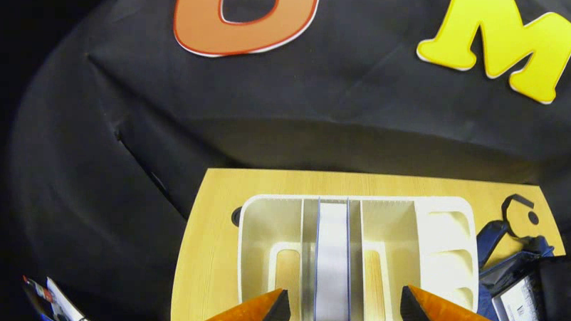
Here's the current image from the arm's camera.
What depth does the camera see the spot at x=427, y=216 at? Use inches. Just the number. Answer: 9.6
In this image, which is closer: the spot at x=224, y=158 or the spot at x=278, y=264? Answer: spot at x=278, y=264
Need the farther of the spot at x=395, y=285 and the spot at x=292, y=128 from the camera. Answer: spot at x=292, y=128
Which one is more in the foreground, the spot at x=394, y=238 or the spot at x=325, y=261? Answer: spot at x=325, y=261
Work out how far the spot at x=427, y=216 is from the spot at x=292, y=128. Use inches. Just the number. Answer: 11.7
